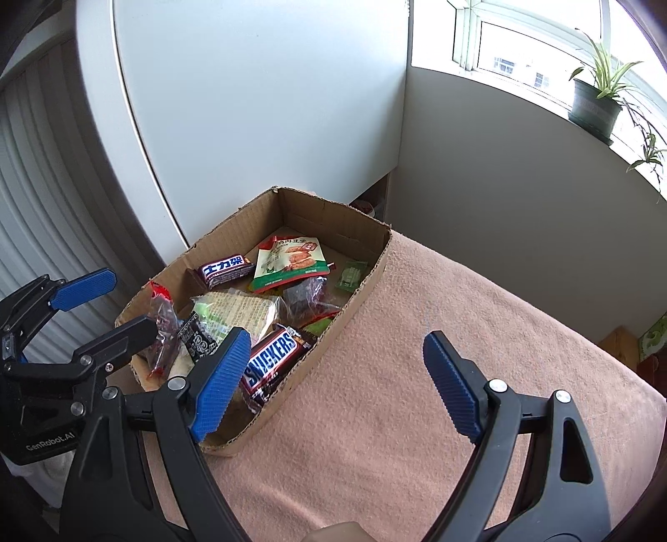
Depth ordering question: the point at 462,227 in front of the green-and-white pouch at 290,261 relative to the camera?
no
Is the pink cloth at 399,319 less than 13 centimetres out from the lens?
no
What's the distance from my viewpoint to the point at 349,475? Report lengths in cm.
roughly 15.3 centimetres
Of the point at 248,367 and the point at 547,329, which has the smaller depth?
the point at 248,367
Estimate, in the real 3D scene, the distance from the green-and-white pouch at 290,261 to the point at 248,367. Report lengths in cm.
roughly 13.1 centimetres
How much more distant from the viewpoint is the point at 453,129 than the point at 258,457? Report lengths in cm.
roughly 37.0 centimetres
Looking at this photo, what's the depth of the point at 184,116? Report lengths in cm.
roughly 20.7 centimetres
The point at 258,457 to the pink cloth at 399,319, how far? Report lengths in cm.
roughly 18.8 centimetres
